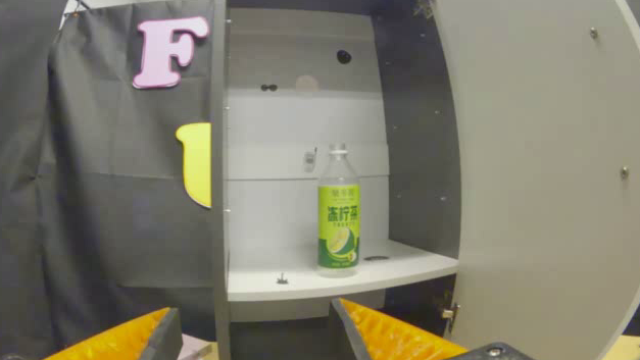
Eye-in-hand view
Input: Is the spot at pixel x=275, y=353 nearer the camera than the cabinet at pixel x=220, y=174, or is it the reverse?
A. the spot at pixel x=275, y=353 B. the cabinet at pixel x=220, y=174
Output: B. the cabinet at pixel x=220, y=174
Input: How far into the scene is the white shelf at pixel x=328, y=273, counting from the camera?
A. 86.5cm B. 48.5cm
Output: B. 48.5cm
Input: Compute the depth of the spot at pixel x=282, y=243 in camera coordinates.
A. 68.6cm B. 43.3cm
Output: A. 68.6cm
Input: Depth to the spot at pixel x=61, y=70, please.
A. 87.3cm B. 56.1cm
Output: A. 87.3cm
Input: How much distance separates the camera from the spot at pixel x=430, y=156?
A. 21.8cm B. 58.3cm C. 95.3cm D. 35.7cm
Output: B. 58.3cm
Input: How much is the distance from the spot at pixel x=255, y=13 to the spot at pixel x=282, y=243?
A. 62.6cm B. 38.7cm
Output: A. 62.6cm
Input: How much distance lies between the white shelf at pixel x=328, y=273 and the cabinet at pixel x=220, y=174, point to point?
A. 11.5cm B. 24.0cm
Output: B. 24.0cm
